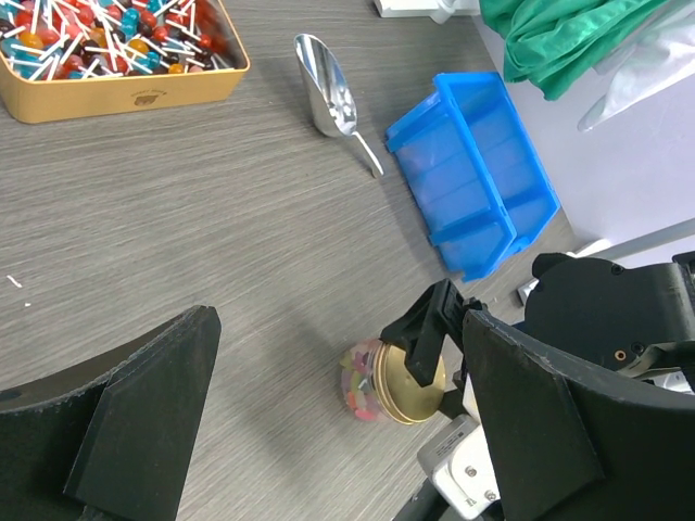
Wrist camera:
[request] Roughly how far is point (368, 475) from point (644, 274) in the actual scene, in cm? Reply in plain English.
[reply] Going straight from point (368, 475) to point (644, 274) covers 31.8 cm.
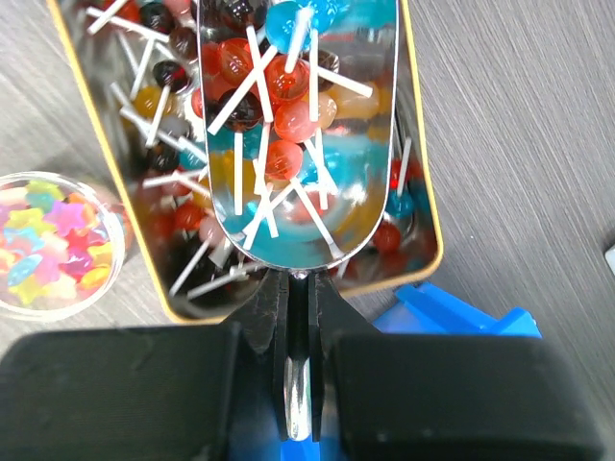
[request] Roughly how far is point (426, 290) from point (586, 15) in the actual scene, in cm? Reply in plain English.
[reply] Going straight from point (426, 290) to point (586, 15) covers 27.7 cm.
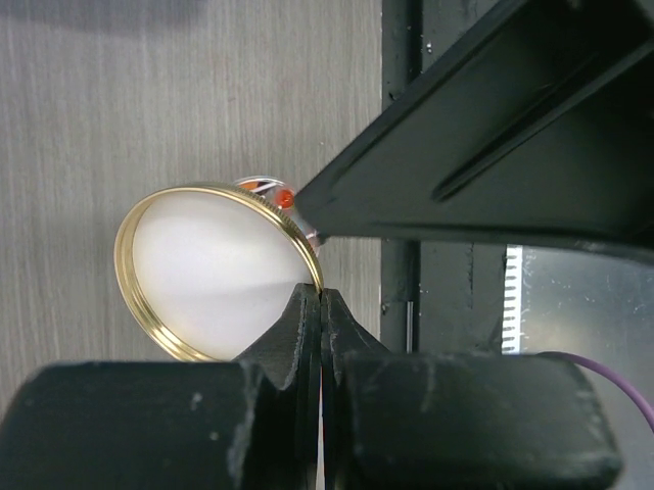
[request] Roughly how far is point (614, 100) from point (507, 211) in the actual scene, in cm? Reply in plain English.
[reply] Going straight from point (614, 100) to point (507, 211) covers 3.0 cm.
